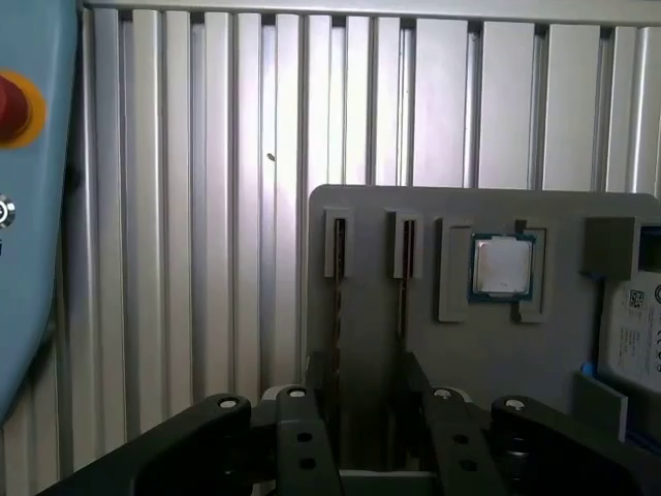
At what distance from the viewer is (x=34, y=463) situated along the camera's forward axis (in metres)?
0.241

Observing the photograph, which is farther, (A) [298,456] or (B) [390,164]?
(B) [390,164]

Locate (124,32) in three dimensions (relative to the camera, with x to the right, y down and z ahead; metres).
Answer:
(-0.117, -0.124, 0.228)

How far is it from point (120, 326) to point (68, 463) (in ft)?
0.298

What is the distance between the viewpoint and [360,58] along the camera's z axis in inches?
9.15

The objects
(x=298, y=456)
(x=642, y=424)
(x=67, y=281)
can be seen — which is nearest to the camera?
(x=298, y=456)

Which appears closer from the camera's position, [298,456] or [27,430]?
[298,456]

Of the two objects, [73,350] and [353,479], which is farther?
[73,350]

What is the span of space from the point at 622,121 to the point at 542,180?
0.060 meters

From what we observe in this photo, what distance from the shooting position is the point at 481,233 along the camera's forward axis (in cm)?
22.9

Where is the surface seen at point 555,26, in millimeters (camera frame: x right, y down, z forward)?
(130, -132, 235)

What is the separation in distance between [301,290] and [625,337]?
179 mm

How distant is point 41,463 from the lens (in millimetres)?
241

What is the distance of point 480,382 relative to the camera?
0.241 m

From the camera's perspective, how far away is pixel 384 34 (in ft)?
0.760

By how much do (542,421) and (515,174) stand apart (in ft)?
0.568

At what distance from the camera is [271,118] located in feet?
0.764

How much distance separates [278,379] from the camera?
24.2 centimetres

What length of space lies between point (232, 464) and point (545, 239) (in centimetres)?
20.1

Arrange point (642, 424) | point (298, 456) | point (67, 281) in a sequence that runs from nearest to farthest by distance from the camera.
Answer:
1. point (298, 456)
2. point (642, 424)
3. point (67, 281)

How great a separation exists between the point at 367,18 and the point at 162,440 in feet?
0.765

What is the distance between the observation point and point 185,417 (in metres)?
0.098

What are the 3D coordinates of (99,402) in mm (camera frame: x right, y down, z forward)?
(-137, 89, 239)
